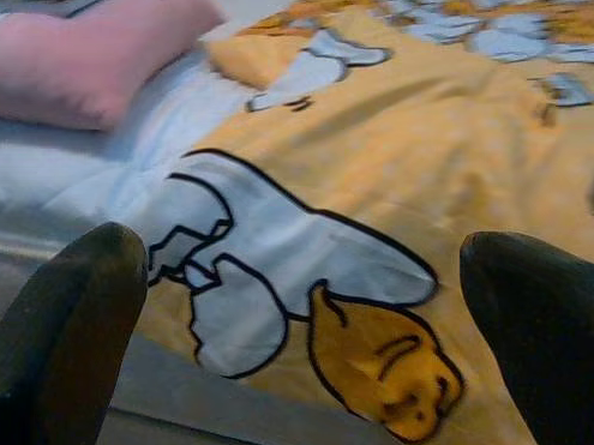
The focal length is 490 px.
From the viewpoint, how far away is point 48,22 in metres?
0.47

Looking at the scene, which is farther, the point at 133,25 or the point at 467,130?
the point at 133,25

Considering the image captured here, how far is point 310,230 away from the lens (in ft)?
1.21

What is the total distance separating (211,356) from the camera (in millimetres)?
402

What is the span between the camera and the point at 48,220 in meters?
0.45

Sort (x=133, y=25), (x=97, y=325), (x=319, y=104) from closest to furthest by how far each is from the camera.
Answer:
(x=97, y=325) → (x=319, y=104) → (x=133, y=25)

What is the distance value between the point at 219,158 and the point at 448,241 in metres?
0.19

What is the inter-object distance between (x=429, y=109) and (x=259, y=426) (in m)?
0.34

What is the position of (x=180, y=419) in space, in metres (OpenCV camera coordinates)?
(-0.124, 0.209, 0.518)

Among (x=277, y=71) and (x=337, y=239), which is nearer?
(x=337, y=239)

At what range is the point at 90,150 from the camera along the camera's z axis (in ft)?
1.53

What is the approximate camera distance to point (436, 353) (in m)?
0.36

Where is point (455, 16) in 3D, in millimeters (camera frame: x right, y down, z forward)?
(268, -351, 832)

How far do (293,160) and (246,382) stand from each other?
0.609ft

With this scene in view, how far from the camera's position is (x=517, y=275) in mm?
85

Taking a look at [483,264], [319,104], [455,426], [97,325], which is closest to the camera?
[97,325]

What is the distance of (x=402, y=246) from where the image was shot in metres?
0.36

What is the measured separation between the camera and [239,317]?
0.39m

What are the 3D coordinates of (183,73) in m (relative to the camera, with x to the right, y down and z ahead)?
(-0.150, -0.194, 0.621)

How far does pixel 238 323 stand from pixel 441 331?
0.15 metres

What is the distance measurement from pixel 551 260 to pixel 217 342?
13.65 inches

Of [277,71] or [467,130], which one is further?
[277,71]

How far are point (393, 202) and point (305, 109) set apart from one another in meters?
0.12
